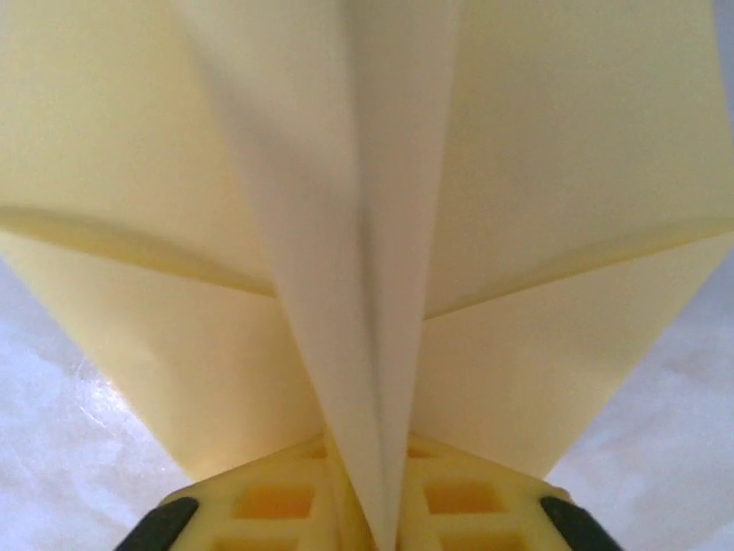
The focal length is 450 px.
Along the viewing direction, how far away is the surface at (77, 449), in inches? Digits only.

3.6

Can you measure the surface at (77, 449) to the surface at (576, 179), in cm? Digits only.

11.1

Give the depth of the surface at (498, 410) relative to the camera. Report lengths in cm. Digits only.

8.8

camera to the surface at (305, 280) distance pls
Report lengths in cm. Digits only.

8.0

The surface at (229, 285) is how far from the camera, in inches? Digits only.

3.2

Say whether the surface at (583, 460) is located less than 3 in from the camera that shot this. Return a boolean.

False

